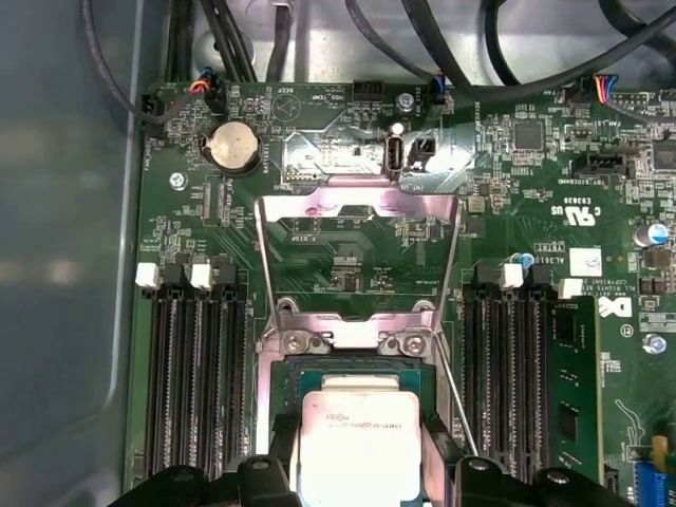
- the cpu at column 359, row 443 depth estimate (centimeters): 14.9
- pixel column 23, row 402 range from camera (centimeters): 11.6
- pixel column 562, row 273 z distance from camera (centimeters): 17.0
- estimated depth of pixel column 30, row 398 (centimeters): 11.9
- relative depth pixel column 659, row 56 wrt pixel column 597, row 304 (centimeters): 5.2
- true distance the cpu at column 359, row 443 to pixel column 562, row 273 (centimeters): 10.5
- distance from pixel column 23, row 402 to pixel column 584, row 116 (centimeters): 22.6
